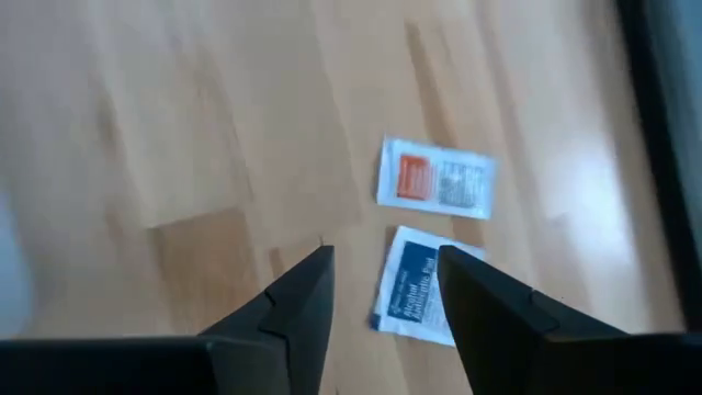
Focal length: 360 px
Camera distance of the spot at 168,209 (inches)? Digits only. 5.7
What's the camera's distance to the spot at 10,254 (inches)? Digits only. 5.0
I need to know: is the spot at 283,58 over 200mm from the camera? no
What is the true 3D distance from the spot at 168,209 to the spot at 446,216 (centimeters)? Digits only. 12.8
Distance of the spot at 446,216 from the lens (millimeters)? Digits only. 180
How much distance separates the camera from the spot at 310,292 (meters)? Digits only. 0.074
